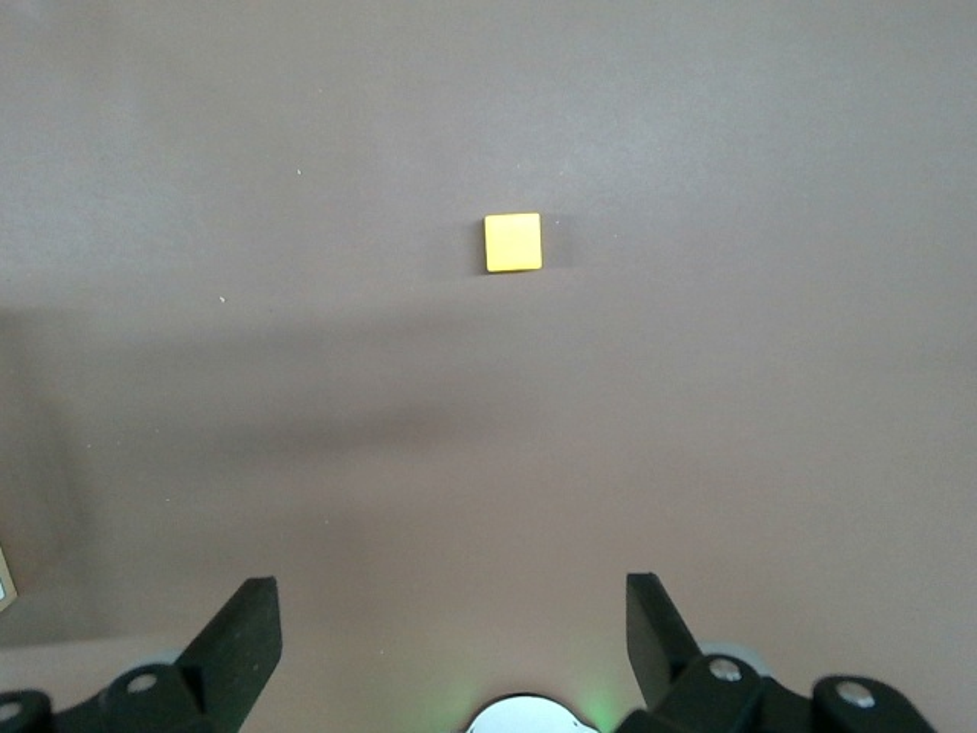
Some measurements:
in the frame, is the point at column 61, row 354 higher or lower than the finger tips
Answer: higher
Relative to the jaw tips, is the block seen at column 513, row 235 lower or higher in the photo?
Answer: higher
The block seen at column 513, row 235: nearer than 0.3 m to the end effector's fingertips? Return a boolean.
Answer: false
